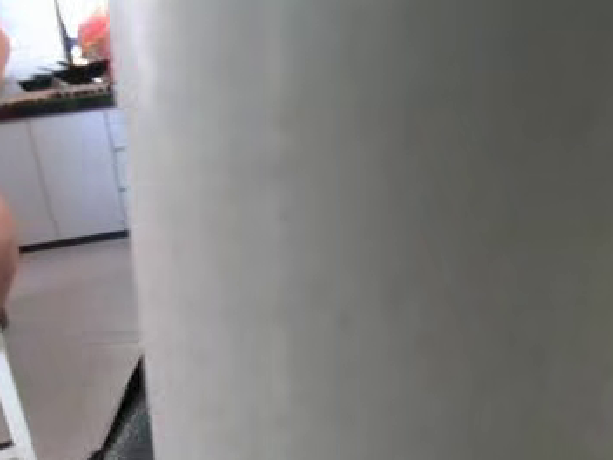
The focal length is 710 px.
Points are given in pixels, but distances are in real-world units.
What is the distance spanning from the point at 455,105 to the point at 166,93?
0.078 ft

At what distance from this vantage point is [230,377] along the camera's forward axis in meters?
0.061

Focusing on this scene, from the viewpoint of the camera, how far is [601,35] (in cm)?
5.3

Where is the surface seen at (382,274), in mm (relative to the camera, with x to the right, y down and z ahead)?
(6, 4, 56)

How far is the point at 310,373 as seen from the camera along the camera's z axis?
2.29 inches

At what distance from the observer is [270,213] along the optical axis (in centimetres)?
5.8

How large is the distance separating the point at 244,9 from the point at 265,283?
2.2 centimetres

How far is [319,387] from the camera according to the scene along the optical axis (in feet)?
0.191

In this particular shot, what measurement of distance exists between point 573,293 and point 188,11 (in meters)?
0.038

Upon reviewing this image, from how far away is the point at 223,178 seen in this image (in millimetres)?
59

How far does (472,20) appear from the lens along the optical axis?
53mm

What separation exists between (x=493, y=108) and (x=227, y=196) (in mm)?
22

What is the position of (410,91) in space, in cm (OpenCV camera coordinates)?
(0.8, -1.0, 5.4)

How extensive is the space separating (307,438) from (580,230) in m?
0.028

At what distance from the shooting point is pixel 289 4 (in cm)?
5.6

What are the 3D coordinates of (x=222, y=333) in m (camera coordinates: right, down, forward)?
(-0.007, 0.009, 0.061)

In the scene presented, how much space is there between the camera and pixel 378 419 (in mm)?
58
